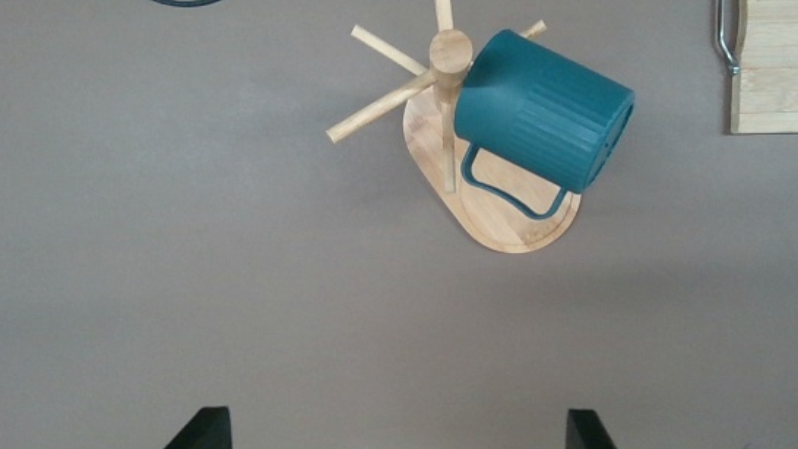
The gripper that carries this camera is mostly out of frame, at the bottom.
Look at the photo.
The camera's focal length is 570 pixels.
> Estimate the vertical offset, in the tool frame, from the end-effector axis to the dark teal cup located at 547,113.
11.6 centimeters up
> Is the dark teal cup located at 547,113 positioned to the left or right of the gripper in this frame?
Right
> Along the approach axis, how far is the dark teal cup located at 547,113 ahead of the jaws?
19.6 centimeters
